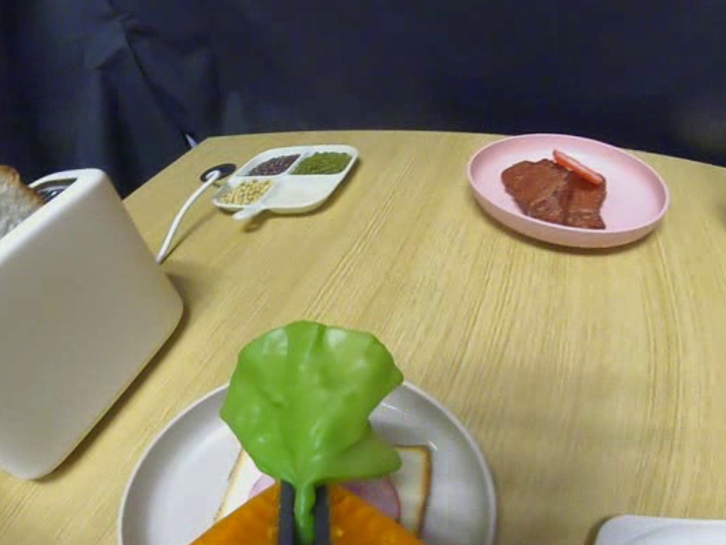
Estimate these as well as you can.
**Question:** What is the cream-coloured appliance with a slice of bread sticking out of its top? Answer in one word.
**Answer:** Toaster

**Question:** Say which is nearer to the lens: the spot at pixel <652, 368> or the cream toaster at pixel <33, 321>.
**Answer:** the cream toaster

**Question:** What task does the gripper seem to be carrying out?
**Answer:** It seems to be making a sandwich by adding a lettuce leaf.

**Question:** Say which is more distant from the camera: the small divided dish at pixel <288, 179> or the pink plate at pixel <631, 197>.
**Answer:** the small divided dish

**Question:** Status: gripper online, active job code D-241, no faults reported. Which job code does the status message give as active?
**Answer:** D-241

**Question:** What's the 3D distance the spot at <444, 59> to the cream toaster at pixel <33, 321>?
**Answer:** 647 mm

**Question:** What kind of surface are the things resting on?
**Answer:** A light wood-grain table

